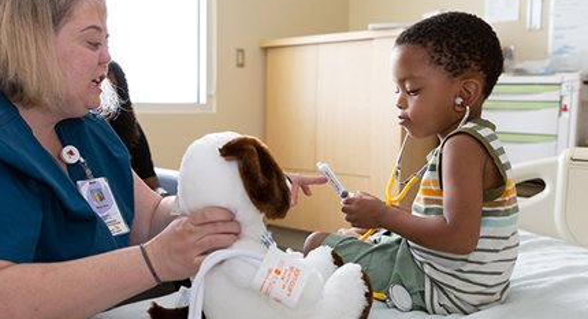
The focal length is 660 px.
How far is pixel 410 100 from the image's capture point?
130 cm

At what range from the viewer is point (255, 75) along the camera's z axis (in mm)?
4205

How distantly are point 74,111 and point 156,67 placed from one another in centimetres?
277

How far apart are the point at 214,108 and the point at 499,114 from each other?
163 cm

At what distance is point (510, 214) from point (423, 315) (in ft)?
0.84

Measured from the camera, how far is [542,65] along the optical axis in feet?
11.6

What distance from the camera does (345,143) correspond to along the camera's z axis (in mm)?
3839

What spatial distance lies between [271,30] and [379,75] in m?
0.94

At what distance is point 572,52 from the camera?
3855mm

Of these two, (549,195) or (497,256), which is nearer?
(497,256)

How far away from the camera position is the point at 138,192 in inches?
53.7

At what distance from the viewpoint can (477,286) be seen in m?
1.16

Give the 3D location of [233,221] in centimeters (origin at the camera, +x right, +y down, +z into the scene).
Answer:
(-9, 9, 92)

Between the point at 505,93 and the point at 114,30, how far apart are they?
6.71 ft

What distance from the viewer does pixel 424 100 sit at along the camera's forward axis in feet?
4.22

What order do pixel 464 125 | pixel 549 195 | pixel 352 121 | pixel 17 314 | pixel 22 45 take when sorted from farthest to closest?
1. pixel 352 121
2. pixel 549 195
3. pixel 464 125
4. pixel 22 45
5. pixel 17 314

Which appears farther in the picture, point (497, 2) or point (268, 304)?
point (497, 2)

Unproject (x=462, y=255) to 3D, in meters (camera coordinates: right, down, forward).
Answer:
(0.29, 0.17, 1.16)

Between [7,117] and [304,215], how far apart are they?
10.2ft

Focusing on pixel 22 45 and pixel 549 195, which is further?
pixel 549 195

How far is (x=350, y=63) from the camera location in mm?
3781

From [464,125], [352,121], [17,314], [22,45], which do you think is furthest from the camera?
[352,121]

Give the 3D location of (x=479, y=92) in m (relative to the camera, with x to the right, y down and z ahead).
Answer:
(0.36, -0.13, 1.30)
